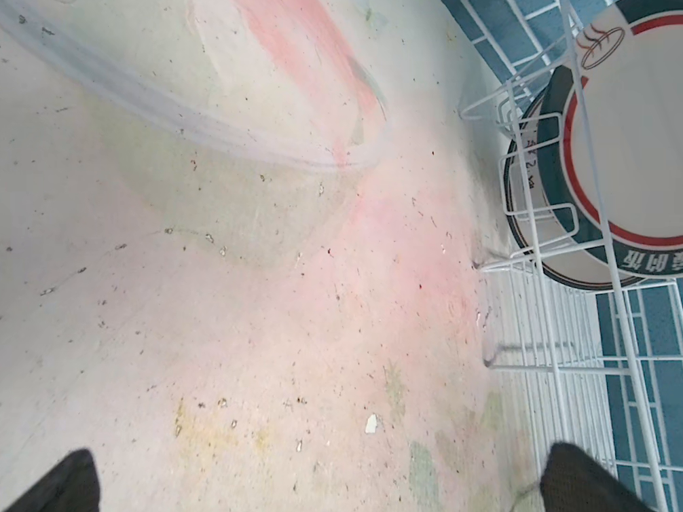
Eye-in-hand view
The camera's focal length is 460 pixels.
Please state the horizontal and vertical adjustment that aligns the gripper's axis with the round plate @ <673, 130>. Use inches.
It's 10.1in to the right and 0.9in down.
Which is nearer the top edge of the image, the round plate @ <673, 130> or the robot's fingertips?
The round plate @ <673, 130> is closer to the top edge than the robot's fingertips.
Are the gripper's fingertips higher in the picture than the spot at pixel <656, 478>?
Yes.
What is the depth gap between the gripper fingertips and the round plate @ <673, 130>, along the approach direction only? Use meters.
I'd say 0.253m.
